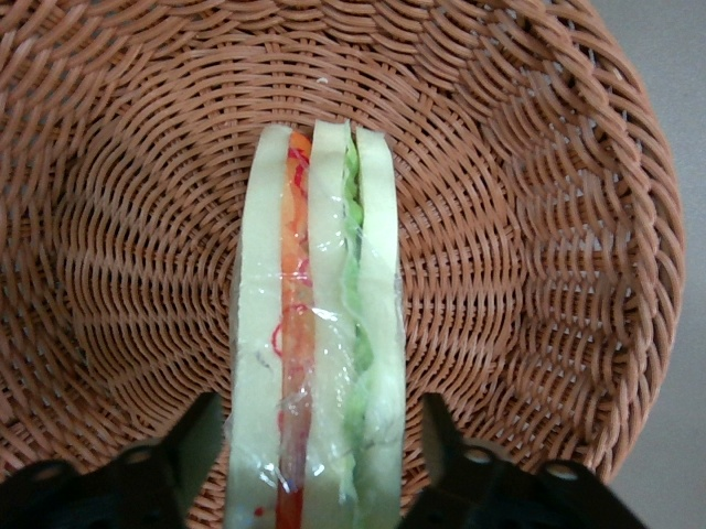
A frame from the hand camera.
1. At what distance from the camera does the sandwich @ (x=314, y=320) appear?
11.8 cm.
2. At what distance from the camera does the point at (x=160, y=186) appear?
18.6 cm.
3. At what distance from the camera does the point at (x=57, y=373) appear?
20.4 cm.
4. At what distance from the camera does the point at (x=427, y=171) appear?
17.9 cm.
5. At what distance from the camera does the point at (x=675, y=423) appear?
22.4 cm.
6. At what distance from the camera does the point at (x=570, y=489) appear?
9.6 cm.
